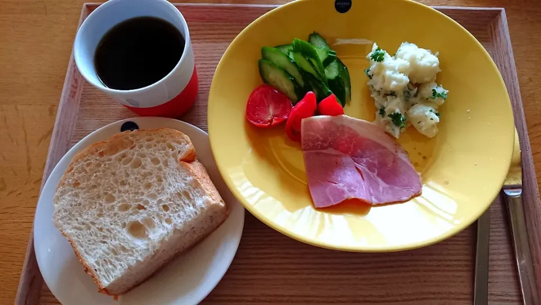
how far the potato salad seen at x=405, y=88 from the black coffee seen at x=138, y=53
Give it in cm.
Estimated: 22.0 cm.
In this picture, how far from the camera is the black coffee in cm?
The depth is 37.6 cm.
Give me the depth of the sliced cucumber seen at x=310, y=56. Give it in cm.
I'd estimate 39.5 cm.
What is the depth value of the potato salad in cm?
39.4 cm from the camera.
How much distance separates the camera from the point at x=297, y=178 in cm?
38.7 cm or so.
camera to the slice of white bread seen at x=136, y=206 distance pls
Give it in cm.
About 35.2 cm from the camera.
